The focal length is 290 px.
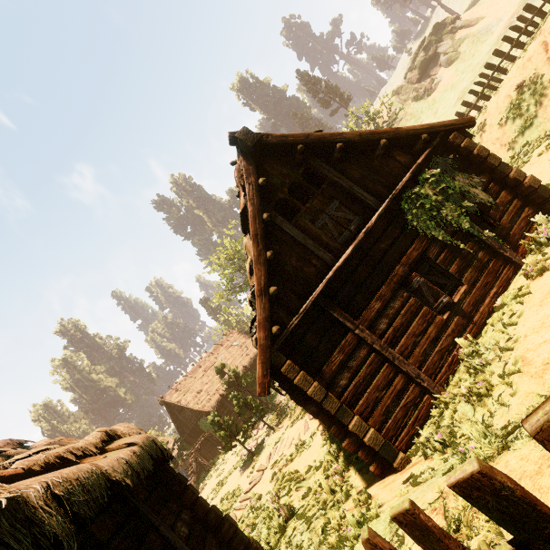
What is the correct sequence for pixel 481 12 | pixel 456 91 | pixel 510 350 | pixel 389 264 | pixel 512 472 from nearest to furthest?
1. pixel 512 472
2. pixel 510 350
3. pixel 389 264
4. pixel 456 91
5. pixel 481 12

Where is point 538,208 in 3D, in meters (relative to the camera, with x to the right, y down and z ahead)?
(7.07, -1.79, 7.85)

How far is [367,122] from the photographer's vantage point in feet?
110

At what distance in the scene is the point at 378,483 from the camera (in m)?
6.13

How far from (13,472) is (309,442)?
34.7 ft

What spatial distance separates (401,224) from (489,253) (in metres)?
2.33

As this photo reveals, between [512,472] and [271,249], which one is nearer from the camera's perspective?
[512,472]

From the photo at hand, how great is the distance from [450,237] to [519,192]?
95.9 inches

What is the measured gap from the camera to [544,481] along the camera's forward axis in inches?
92.7

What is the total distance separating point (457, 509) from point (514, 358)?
3.78 meters

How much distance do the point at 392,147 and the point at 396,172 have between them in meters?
0.84

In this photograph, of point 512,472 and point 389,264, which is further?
point 389,264

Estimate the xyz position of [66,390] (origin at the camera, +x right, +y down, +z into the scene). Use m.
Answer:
(-52.33, 29.08, 72.35)

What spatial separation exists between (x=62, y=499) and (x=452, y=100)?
47345 mm

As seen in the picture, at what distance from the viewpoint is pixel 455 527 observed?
2624 mm

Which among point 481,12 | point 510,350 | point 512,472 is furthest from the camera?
point 481,12

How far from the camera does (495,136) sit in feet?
50.6

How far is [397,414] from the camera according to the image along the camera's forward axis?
6.45 metres

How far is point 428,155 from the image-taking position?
8.15 m

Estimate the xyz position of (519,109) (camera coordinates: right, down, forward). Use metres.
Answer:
(11.72, -7.93, 14.08)

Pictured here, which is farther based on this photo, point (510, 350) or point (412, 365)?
point (412, 365)

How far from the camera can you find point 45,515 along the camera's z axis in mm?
2523

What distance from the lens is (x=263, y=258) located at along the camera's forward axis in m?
7.03
